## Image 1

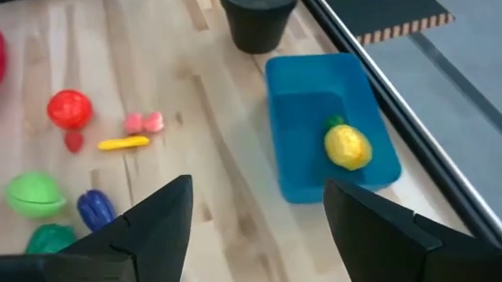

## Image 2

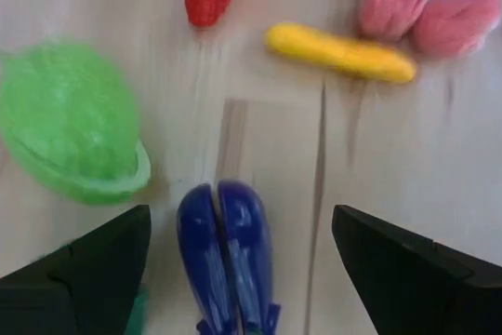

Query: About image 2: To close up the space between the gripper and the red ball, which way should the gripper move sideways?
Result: Right
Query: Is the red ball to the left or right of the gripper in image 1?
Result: Left
